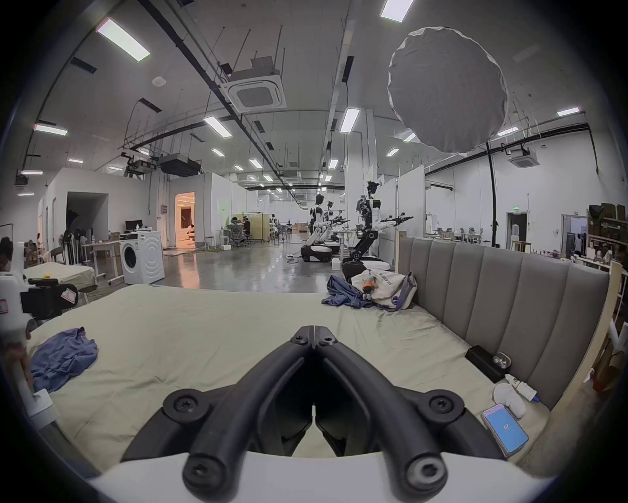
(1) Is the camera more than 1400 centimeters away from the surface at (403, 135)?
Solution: No.
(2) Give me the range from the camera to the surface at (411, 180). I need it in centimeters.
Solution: About 265.7 centimeters.
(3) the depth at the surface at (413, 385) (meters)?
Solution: About 0.362 meters.
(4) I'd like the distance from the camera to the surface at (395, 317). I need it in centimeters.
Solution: About 76.0 centimeters.
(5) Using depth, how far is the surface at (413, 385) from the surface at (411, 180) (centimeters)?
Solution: About 306.1 centimeters.
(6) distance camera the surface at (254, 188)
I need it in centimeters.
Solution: About 730.6 centimeters.
